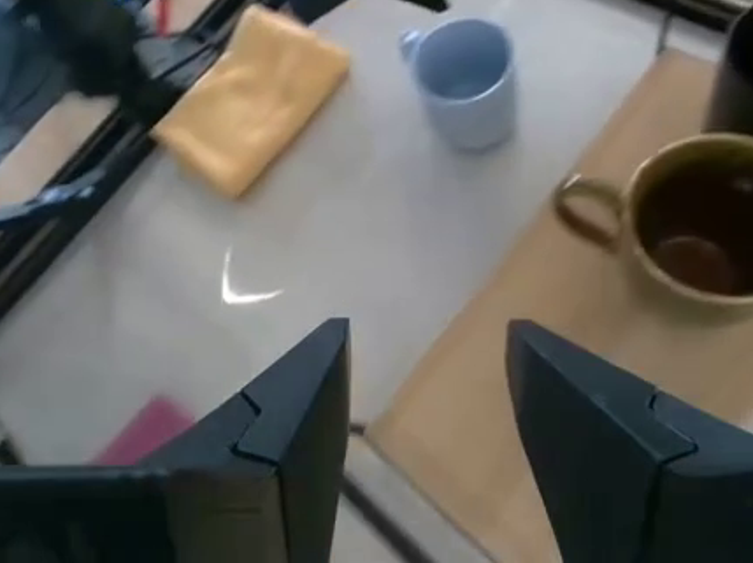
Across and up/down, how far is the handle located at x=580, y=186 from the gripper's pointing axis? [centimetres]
right: 10.7, then down: 3.3
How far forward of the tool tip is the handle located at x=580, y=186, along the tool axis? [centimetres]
25.0
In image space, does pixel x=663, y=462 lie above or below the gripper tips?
below
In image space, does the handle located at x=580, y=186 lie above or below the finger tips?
above
